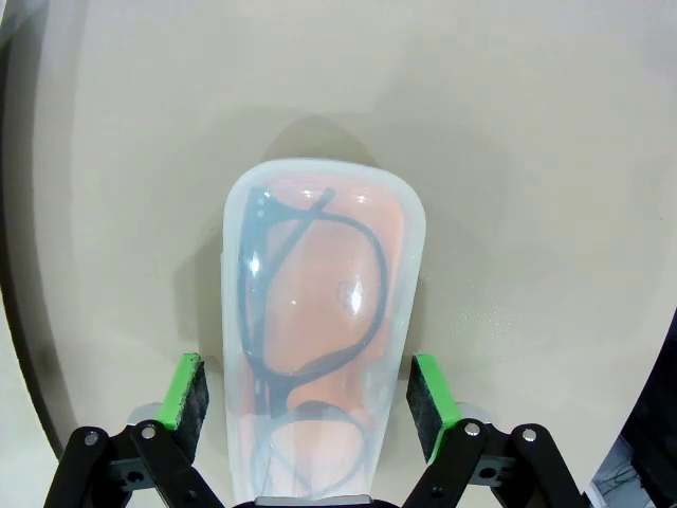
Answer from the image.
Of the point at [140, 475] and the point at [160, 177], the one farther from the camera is the point at [160, 177].
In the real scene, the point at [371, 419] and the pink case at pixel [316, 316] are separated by 5.1 cm, point to point.
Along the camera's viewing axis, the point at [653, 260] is 14.6 cm out.
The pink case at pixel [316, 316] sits 12.5 cm from the camera.
